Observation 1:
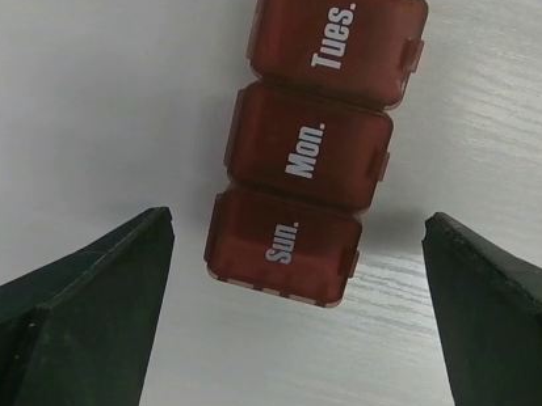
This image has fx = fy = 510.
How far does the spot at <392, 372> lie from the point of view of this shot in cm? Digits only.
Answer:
17.3
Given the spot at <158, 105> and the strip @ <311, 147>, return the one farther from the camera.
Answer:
spot at <158, 105>
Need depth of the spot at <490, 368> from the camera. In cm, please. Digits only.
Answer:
9.8
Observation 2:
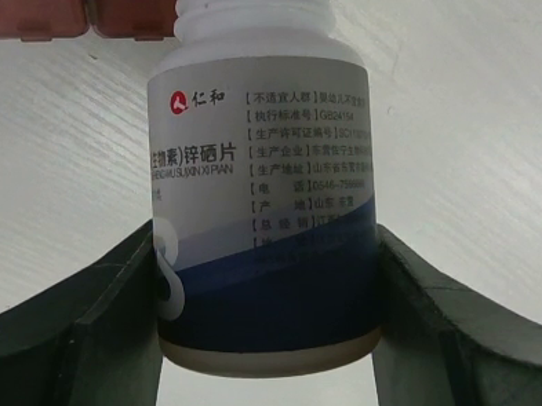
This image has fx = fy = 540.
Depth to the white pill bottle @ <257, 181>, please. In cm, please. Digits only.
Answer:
9.9
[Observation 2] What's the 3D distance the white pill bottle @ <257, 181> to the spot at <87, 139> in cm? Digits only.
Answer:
9.9
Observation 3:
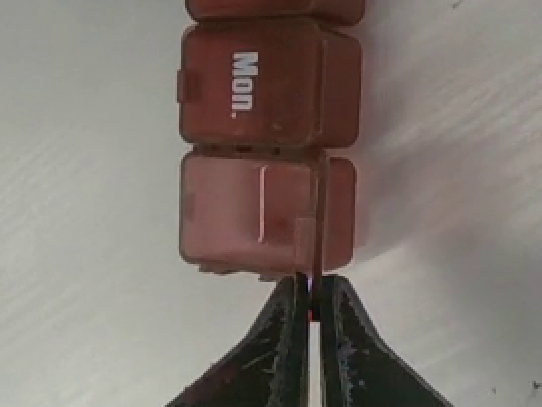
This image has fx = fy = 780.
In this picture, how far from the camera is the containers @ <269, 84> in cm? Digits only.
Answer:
16.7
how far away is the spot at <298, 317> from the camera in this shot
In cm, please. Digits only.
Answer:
11.9
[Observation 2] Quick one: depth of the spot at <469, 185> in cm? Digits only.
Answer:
20.7
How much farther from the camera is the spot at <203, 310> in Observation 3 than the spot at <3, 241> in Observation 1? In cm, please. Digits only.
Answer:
3.9
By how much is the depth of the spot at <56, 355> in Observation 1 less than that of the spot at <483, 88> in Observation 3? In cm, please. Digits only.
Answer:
8.6
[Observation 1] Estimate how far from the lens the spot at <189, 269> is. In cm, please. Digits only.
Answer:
16.9
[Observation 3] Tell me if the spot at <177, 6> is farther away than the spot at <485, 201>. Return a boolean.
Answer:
True
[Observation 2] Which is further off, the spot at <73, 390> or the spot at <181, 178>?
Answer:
spot at <181, 178>
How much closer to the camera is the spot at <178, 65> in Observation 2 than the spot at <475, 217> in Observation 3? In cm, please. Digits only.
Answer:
7.0
